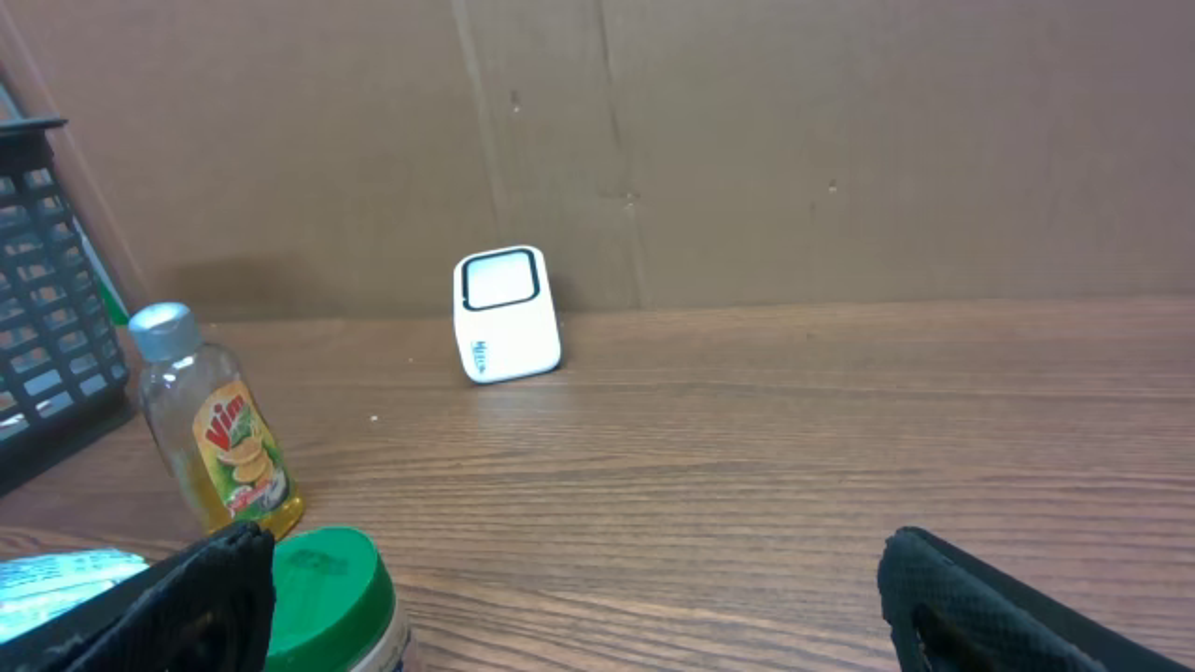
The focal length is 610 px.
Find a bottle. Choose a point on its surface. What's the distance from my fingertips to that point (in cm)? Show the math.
Where the fingertips would meet: pixel (590, 555), depth ≈ 9.5 cm
Bottle: pixel (213, 437), depth ≈ 36.6 cm
Forward = object depth - fingertip depth = 36.6 - 9.5 = 27.1 cm
Right of the fingertips ≈ -23.0 cm
Down from the fingertips ≈ 2.9 cm
Total distance = √(forward² + right² + down²) = √(27.1² + (-23.0)² + 2.9²) = 35.7 cm
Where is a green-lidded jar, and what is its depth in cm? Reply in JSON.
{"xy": [342, 626], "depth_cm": 22.6}
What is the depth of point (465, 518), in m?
0.391
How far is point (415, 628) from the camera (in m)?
0.319
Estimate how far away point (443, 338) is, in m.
0.667
